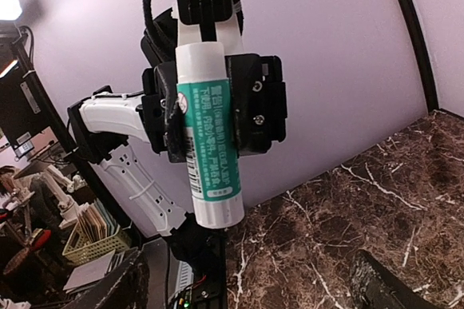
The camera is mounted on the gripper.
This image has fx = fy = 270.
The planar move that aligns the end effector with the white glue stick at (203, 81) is 18 millimetres to the left and 58 millimetres up.
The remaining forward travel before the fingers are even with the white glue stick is 43 millimetres.
